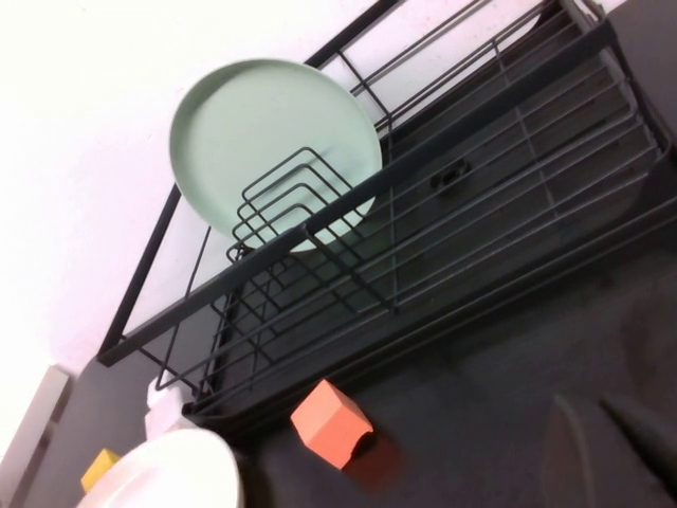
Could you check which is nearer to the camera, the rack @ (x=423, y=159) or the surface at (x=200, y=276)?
The rack @ (x=423, y=159).
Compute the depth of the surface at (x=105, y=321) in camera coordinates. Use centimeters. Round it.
About 87 cm.
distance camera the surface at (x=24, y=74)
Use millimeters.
About 652 mm.
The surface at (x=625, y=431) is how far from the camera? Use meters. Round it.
About 0.10 m.
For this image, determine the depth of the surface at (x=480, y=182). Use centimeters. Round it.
About 54 cm.
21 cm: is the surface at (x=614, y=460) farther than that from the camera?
No.
